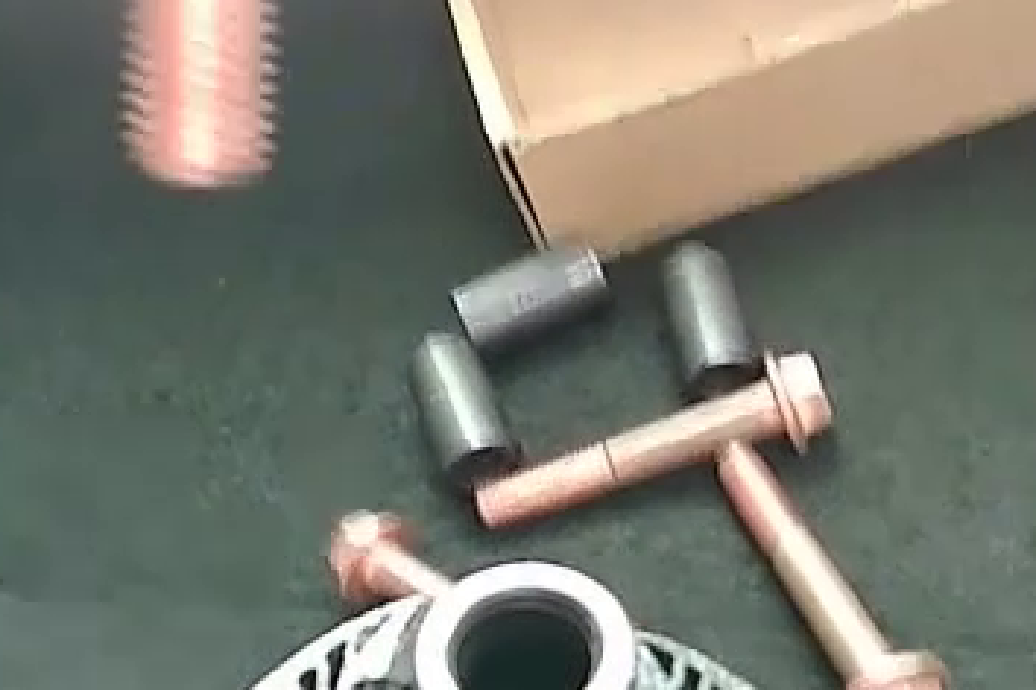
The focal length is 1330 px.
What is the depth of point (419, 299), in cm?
34.3
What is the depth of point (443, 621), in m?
0.120
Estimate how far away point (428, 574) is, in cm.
27.2
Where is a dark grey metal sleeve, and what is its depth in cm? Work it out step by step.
Position in the image: (548, 287)
Endpoints: (462, 327), (601, 264)
Size in pixels = sqrt((601 - 462)^2 + (327 - 264)^2) = 153 px
True size: about 3.6 cm
Depth = focal length * true size / size in pixels = 1330 * 3.6 / 153 = 31.3 cm
